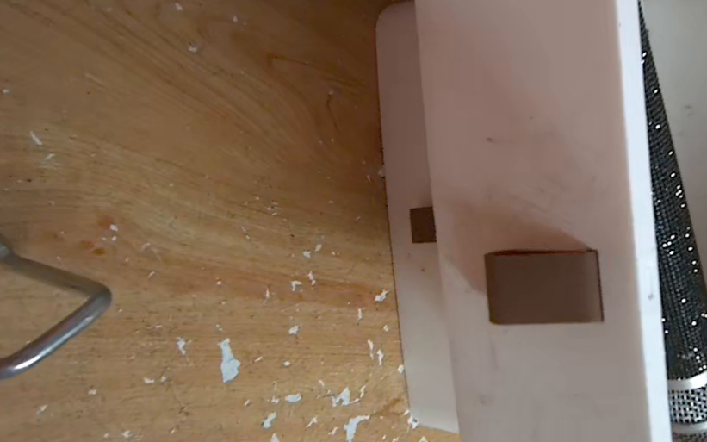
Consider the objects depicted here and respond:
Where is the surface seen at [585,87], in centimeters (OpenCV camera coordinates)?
(6.4, -3.5, 15.1)

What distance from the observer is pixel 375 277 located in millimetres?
383

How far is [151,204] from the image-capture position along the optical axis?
0.978 feet

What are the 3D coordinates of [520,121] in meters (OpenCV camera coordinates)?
(0.050, -0.028, 0.170)

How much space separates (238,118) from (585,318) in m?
0.218

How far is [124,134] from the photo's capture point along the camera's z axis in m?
0.291

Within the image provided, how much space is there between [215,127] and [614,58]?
0.217 meters

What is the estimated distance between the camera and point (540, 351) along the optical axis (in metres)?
0.176

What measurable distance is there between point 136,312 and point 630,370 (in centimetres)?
21.7

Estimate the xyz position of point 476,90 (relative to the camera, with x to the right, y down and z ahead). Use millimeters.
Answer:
(39, -39, 181)

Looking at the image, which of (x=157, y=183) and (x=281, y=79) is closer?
(x=157, y=183)

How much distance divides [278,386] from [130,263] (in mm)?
96

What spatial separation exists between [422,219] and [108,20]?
0.595ft

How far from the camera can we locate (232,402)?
32.1 centimetres

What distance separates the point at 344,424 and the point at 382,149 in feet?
0.523

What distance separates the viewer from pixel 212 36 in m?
0.317

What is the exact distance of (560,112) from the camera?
0.159m

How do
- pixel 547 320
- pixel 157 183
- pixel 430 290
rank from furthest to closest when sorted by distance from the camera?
pixel 430 290
pixel 157 183
pixel 547 320

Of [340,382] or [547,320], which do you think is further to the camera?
[340,382]

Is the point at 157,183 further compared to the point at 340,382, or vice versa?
the point at 340,382

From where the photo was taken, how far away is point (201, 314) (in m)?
0.312

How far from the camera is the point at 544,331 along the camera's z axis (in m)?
0.173

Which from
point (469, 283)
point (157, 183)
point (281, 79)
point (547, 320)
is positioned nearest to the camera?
point (547, 320)
